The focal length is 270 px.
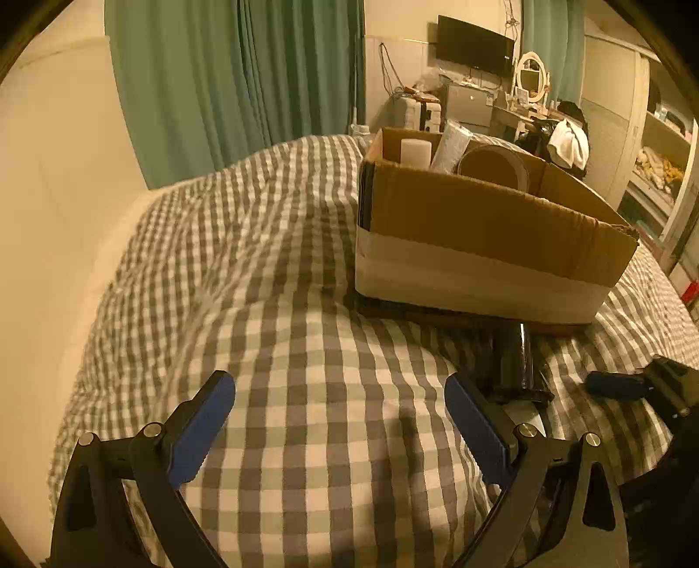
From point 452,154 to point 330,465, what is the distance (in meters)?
0.293

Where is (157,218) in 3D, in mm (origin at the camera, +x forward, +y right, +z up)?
(394, -330, 148)

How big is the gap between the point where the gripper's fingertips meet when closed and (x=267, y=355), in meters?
0.040

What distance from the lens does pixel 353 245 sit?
0.243 m

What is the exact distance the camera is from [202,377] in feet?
0.449

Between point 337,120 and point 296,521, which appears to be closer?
point 296,521

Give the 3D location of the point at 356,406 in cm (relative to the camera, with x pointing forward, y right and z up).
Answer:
(12.0, 0.8, -5.0)

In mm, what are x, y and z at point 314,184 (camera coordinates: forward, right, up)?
(331, -32, 151)

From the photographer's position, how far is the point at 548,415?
0.456 feet

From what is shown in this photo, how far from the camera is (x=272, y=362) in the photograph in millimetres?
135

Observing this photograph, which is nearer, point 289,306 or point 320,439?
point 320,439

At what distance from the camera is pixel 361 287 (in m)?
0.177

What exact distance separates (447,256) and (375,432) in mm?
101

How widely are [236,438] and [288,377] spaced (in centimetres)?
4.0

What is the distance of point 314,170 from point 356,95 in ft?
6.745

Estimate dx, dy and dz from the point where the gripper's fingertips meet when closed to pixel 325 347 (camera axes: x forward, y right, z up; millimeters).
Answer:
(11, -7, 10)

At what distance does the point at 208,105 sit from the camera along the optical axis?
1010mm

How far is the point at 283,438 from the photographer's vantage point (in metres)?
0.105

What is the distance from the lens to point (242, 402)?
0.383 feet

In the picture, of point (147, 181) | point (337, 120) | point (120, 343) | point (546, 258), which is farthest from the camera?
point (337, 120)

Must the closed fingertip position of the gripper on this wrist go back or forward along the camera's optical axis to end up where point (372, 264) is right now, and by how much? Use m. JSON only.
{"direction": "forward", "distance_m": 0.031}

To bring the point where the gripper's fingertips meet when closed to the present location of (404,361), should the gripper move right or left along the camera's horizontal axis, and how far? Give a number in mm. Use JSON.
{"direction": "right", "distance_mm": 40}

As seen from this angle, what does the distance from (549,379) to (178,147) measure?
1269 millimetres

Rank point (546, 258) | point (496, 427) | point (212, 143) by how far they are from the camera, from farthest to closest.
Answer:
point (212, 143), point (546, 258), point (496, 427)

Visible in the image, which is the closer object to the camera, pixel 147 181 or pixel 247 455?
pixel 247 455

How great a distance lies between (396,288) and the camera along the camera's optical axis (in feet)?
0.553

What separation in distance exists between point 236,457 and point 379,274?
0.421 ft
